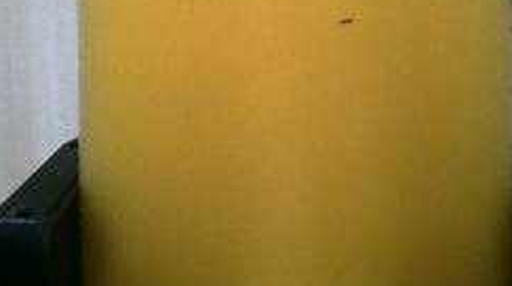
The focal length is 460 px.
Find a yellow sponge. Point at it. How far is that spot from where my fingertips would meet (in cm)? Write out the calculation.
Where the fingertips would meet: pixel (271, 150), depth: about 11.2 cm
Yellow sponge: pixel (300, 160), depth: about 6.0 cm
Ahead = object depth - fingertip depth = 6.0 - 11.2 = -5.2 cm
Right of the fingertips: about 0.0 cm
Down from the fingertips: about -0.2 cm
Straight-line distance = sqrt(ahead^2 + right^2 + down^2) = sqrt((-5.2)^2 + 0.0^2 + (-0.2)^2) = 5.2 cm
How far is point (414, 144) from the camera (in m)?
0.060
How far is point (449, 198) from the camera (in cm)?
6.1
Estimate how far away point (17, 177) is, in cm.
17.3
